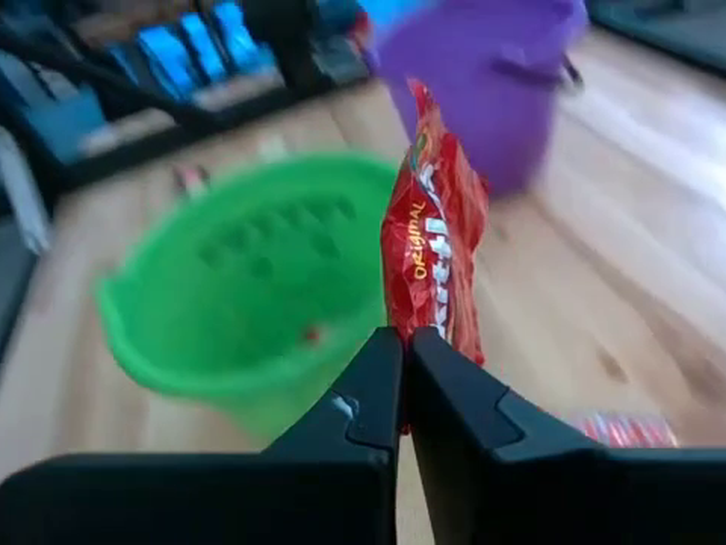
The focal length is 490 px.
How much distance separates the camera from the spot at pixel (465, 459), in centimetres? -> 6.6 centimetres
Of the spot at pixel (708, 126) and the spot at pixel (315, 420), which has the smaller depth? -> the spot at pixel (315, 420)
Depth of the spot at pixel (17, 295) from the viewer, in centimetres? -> 51.4 centimetres
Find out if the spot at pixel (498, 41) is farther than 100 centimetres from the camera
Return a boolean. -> false
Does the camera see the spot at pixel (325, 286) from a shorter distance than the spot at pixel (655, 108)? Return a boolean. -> true
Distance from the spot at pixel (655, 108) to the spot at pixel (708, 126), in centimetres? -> 5.3 centimetres
